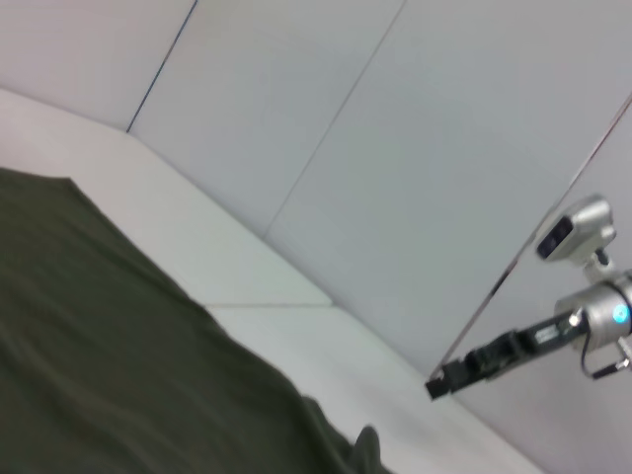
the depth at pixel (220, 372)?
It's roughly 549 mm from the lens.
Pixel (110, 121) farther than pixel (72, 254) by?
585 mm, approximately.
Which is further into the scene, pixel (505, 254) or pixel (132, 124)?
Pixel (132, 124), I'd say.
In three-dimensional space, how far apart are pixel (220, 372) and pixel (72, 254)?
roughly 192 mm
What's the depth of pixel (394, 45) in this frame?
Approximately 997 mm.
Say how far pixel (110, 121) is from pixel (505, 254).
It comes to 778 mm.
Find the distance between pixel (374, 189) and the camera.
Its depth is about 999 mm.
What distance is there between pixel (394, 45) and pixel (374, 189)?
About 238 mm.
